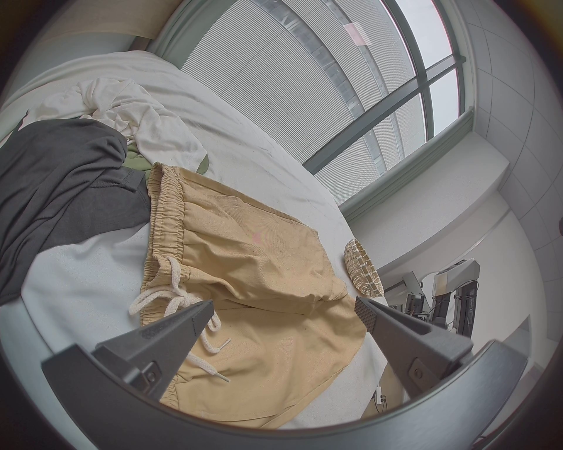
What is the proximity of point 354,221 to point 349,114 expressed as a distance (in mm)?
1337

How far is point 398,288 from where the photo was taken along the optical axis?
180.6 cm

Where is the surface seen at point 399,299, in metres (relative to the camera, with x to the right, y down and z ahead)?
(1.812, 1.147, 1.800)

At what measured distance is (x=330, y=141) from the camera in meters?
1.310

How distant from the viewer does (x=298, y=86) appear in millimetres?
872

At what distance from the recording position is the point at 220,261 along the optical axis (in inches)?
6.03

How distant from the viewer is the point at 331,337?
259 mm

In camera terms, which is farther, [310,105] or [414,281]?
[414,281]

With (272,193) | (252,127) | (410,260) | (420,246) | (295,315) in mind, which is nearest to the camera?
(295,315)

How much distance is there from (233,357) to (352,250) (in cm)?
53.2

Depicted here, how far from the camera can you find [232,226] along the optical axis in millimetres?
195

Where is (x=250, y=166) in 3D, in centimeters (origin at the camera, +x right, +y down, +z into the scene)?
(-9.3, -17.7, 43.9)

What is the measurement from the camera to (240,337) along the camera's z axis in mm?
151

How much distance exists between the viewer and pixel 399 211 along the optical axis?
64.91 inches

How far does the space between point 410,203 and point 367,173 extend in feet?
2.424

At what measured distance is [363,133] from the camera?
115.5 cm

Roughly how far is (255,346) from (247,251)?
0.400ft

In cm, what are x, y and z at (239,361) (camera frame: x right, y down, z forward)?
(-4.4, 14.8, 12.6)

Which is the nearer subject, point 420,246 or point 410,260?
point 420,246

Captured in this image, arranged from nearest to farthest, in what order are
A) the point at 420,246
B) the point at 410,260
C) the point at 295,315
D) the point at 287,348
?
the point at 287,348 < the point at 295,315 < the point at 420,246 < the point at 410,260

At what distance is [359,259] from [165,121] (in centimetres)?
65.5

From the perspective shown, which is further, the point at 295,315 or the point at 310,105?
the point at 310,105

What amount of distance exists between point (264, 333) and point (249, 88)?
1.281 m
